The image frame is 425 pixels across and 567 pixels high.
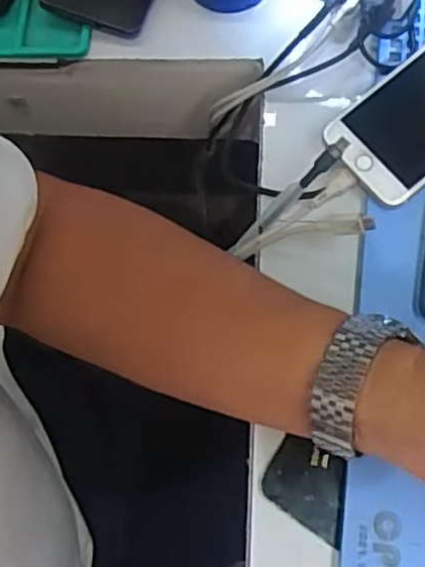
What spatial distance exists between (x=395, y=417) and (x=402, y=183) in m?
0.146

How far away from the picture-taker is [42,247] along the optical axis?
1.231 ft

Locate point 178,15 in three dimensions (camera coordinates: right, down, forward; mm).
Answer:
(-23, -181, 445)

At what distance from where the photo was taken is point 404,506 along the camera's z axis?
35.7cm

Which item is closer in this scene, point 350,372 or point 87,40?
point 350,372

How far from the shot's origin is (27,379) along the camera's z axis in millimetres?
549

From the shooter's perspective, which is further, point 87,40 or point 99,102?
point 99,102

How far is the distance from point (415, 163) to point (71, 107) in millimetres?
264

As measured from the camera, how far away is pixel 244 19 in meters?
0.439

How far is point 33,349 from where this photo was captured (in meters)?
0.547

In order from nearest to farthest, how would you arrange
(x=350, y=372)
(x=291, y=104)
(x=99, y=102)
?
(x=350, y=372) → (x=291, y=104) → (x=99, y=102)

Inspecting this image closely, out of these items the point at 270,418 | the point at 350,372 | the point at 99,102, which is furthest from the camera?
the point at 99,102

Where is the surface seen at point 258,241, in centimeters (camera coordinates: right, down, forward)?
(2.7, -2.5, 39.5)

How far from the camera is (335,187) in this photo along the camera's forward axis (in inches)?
15.45

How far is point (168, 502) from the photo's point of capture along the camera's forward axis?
0.551m

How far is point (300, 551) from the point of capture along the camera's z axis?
1.192 ft

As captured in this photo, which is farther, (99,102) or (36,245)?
(99,102)

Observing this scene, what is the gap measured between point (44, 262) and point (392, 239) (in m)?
0.196

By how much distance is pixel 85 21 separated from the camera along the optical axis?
444 mm

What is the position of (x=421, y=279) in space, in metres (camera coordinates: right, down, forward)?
(0.116, -0.003, 0.380)

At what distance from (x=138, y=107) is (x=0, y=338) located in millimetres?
214

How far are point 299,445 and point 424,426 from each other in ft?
0.317

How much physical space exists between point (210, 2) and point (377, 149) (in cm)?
15.3
